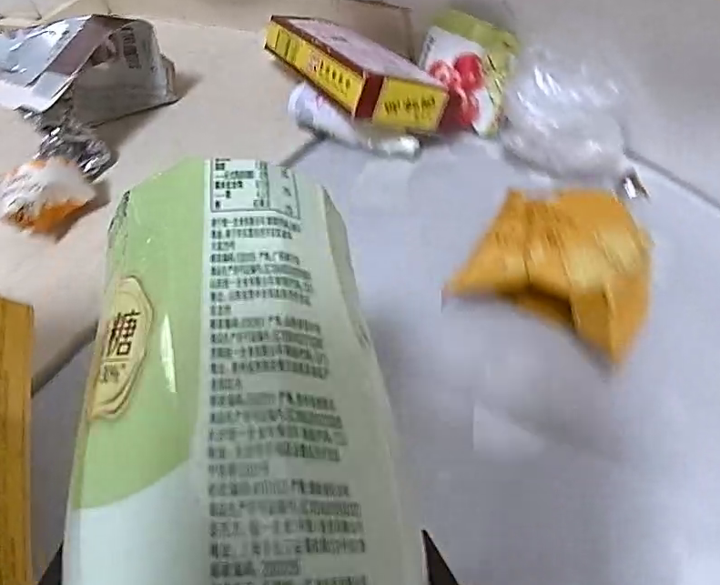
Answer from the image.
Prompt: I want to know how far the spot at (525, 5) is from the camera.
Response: I'd estimate 25.6 cm.

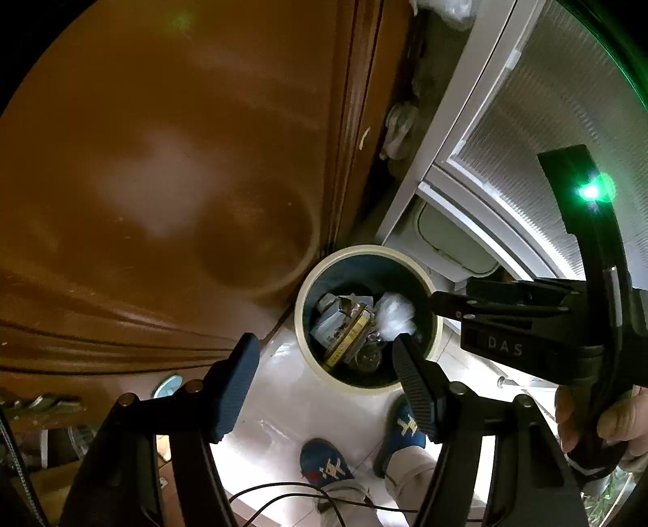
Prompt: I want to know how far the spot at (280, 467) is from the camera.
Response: I'd estimate 50.1 cm.

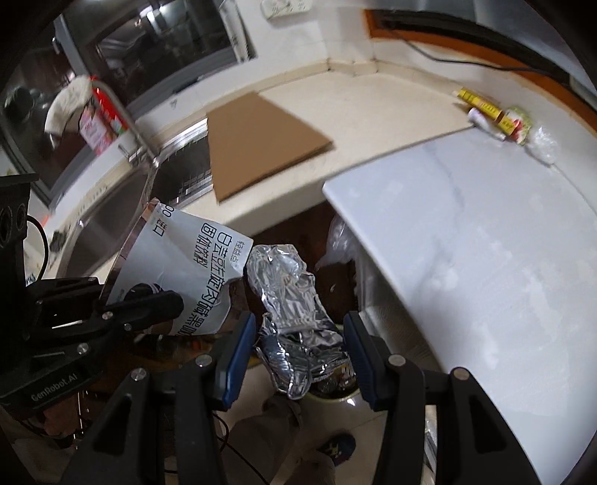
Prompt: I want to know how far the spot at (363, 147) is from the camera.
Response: I'd estimate 26.2 cm.

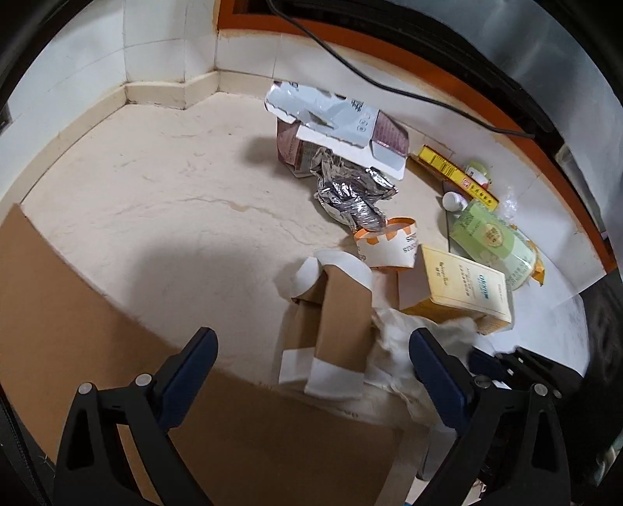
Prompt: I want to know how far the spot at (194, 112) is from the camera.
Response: I'd estimate 26.5 cm.

